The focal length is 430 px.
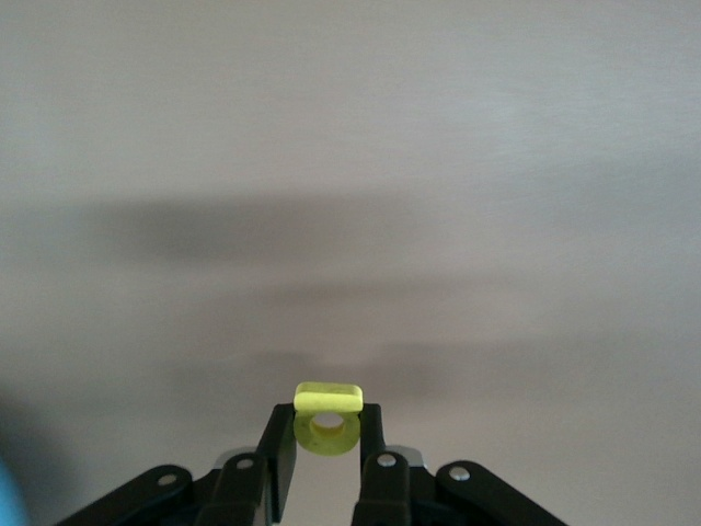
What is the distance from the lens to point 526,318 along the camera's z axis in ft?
0.661

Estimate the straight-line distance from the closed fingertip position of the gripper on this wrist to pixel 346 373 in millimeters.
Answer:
46

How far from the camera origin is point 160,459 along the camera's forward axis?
221 millimetres

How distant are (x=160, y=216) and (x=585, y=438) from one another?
236 mm

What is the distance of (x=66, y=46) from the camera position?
177mm

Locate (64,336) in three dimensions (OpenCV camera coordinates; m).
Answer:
(-0.142, 0.034, 0.206)

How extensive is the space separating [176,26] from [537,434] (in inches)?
9.95

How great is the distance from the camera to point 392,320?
203 mm

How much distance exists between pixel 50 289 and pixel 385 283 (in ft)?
0.522

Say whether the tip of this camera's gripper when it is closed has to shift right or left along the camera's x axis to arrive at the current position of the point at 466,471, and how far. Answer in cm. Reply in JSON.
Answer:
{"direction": "right", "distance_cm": 3.9}

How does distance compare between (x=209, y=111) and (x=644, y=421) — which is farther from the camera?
(x=644, y=421)

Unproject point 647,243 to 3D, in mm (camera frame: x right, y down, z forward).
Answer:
(135, -11, 193)

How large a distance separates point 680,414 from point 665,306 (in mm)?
60

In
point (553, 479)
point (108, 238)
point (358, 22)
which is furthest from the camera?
point (553, 479)

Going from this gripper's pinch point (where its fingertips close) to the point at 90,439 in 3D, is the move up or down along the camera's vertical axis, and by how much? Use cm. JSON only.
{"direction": "down", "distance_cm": 2.7}

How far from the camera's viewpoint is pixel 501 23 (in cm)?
17.3

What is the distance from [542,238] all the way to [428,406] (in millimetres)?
98

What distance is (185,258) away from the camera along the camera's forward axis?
7.74 inches

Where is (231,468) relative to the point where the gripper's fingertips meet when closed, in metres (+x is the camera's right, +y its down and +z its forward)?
(-0.023, -0.007, -0.049)

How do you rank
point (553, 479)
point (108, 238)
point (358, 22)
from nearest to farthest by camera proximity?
point (358, 22) < point (108, 238) < point (553, 479)

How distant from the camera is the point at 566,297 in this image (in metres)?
0.199

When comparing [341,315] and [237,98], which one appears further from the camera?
[341,315]

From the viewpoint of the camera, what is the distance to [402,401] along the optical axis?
0.696ft

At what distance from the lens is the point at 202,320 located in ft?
0.667

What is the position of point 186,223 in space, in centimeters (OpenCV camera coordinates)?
(-7.6, -2.0, 19.3)

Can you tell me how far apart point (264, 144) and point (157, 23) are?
6.5 centimetres

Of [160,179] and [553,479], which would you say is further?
[553,479]
